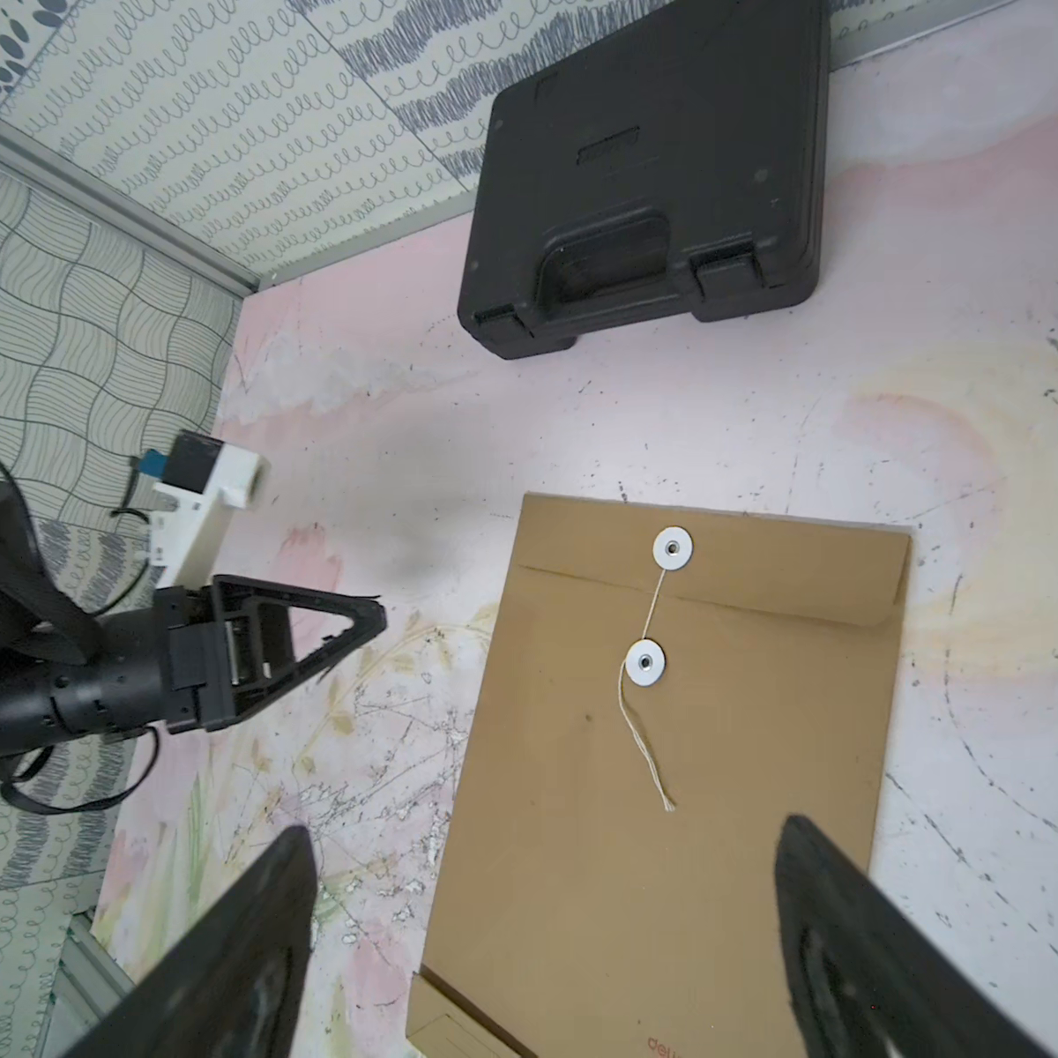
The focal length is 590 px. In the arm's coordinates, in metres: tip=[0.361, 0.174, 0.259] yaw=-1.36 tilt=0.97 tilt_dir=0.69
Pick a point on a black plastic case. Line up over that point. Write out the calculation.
Black plastic case: pixel (648, 200)
Spot straight below the gripper: (819, 793)
Gap right in the picture ≈ -0.036 m
Gap up in the picture ≈ 0.297 m
Picture right, in the arm's axes = (cos(yaw), sin(yaw)) = (cos(-1.36), sin(-1.36)) = (0.209, -0.978)
Picture up, in the arm's axes = (-sin(yaw), cos(yaw)) = (0.978, 0.209)
Move = gap right · picture right + gap up · picture up = -0.036 · (0.209, -0.978) + 0.297 · (0.978, 0.209) = (0.283, 0.097) m
Goal = tip + move = (0.361, 0.174) + (0.283, 0.097) = (0.644, 0.271) m
Distance to move = √(0.283² + 0.097²) = 0.299 m
Lined up already (within 0.02 m)? 0.299 ≥ 0.02, so no
